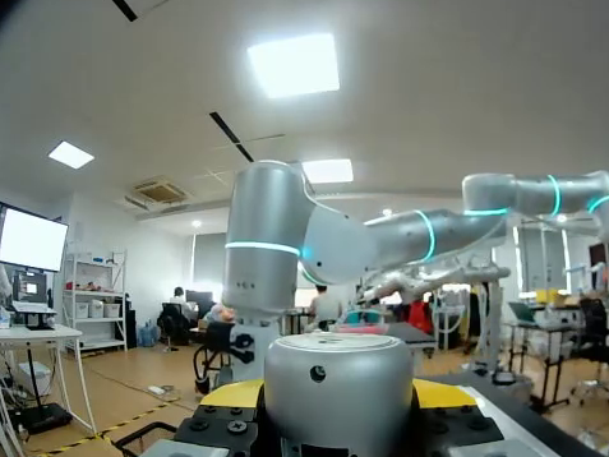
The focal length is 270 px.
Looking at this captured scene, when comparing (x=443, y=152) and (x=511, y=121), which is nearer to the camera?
(x=511, y=121)

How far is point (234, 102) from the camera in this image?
7.150ft

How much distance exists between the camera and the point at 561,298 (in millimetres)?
2723

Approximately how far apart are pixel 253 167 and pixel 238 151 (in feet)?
9.42

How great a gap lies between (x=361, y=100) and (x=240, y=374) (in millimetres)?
2354

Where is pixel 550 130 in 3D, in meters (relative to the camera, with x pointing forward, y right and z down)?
(1.848, 2.527, -1.201)

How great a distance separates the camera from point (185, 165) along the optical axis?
3185 millimetres

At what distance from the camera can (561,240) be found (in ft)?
11.38

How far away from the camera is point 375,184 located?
391.7 cm

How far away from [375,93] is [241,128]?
1321mm

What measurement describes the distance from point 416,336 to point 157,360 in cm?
371.7

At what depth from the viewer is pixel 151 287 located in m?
4.83

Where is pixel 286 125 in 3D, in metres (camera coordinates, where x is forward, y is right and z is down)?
(2.569, -0.200, -1.029)

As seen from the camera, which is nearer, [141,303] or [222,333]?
[222,333]

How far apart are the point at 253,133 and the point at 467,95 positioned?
208.0 centimetres

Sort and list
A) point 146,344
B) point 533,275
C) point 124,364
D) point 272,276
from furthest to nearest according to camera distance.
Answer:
point 146,344 → point 533,275 → point 124,364 → point 272,276

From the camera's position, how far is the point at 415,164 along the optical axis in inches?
125.31

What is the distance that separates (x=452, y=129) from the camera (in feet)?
7.79

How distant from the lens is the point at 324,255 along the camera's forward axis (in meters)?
0.41

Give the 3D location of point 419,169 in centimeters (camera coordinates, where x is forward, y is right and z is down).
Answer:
(330.0, 148.6, -82.6)

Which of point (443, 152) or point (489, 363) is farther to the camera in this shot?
point (443, 152)

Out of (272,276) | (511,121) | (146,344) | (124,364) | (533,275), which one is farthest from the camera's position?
(146,344)

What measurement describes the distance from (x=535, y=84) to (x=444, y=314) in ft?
12.33
